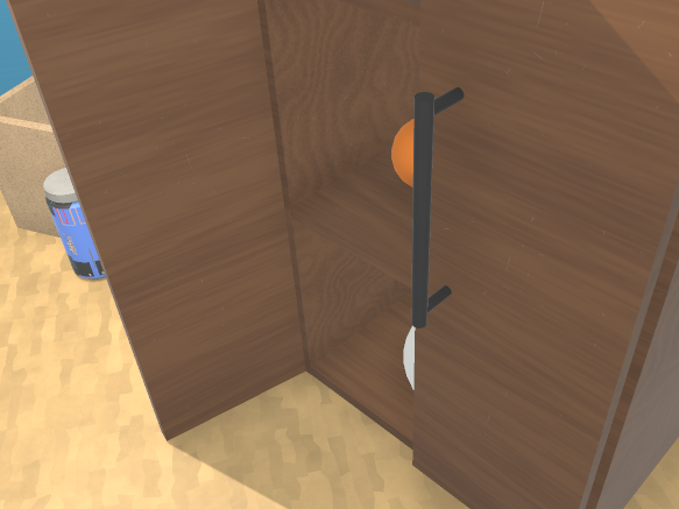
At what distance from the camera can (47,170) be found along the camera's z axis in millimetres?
914

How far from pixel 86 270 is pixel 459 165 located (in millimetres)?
609

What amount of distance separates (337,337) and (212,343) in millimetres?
154

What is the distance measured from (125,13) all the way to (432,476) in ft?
1.508

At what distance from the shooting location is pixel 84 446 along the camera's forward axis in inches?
28.16

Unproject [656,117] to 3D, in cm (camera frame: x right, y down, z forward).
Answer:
(14.5, -6.3, 33.0)

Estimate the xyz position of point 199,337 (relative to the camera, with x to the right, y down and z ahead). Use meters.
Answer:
(-0.128, 0.076, 0.662)

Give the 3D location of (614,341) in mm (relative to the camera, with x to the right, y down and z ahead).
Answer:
(160, 51, 413)

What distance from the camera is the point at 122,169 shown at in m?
0.535

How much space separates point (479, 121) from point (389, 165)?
27.0 centimetres

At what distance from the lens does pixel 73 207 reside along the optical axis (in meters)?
0.844

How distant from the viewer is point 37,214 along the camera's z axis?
979 millimetres

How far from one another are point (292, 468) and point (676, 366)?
35.7cm

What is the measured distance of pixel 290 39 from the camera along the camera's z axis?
55.3 cm

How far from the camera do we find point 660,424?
22.43 inches

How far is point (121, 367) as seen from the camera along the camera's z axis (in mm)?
796

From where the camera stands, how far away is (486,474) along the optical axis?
0.584 m
